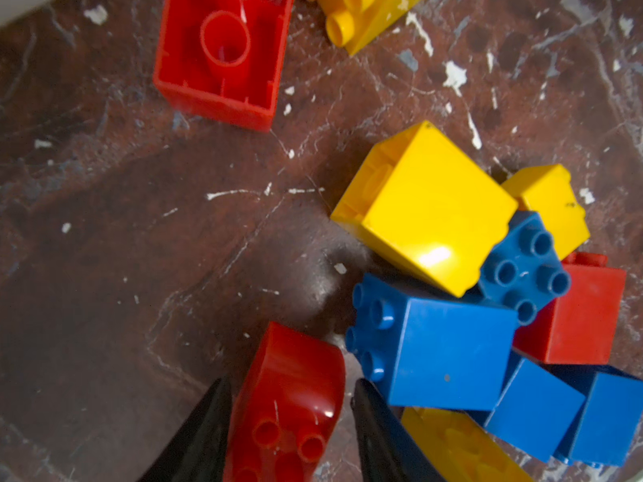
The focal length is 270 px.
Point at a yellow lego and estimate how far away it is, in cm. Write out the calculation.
Position in the image: (541, 189)
Edge pixels: (527, 168), (584, 241)
Apparent size = sqrt((584 - 527)**2 + (241 - 168)**2) = 93 px
Real size ~ 3.4 cm
Distance = focal length * real size / apparent size = 270 * 3.4 / 93 = 9.9 cm
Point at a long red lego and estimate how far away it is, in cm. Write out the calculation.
Position in the image: (568, 337)
Edge pixels: (558, 363), (583, 253)
Apparent size = sqrt((583 - 558)**2 + (363 - 253)**2) = 113 px
Real size ~ 4.4 cm
Distance = focal length * real size / apparent size = 270 * 4.4 / 113 = 10.5 cm
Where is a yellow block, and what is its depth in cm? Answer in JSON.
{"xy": [458, 447], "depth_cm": 9.9}
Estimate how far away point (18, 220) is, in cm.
8.9
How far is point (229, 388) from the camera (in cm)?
9.3
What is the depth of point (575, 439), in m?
0.115
